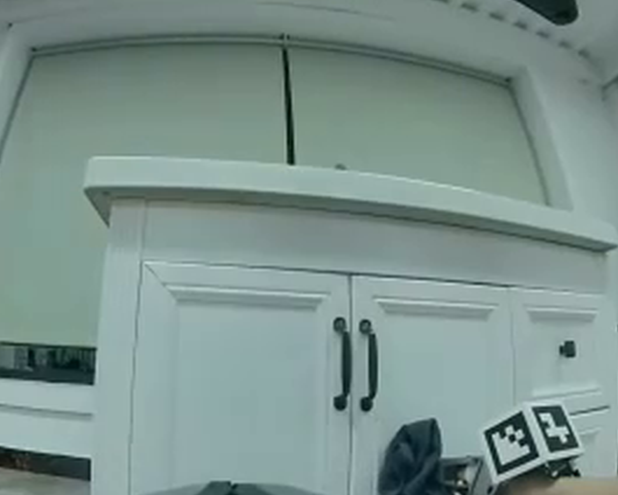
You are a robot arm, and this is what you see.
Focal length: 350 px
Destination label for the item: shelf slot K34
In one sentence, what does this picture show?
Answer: It shows a white cabinet with dark handles standing in front of a window covered by pale blinds, seen from a low angle.
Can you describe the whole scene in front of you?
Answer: A white cabinet with panelled doors and dark metal handles fills much of the view, with a thick pale countertop on top. Behind it, pale roller blinds cover a wide window. Near the bottom edge there is a dark, crumpled-looking item and a white block with black square markers.
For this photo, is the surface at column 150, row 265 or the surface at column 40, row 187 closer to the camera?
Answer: the surface at column 150, row 265
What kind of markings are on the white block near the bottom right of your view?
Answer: It has black square markers with blocky white patterns inside them.
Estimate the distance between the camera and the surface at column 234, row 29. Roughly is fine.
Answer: 216 centimetres
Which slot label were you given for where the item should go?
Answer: Shelf slot K34
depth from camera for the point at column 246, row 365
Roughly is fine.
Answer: 42 centimetres
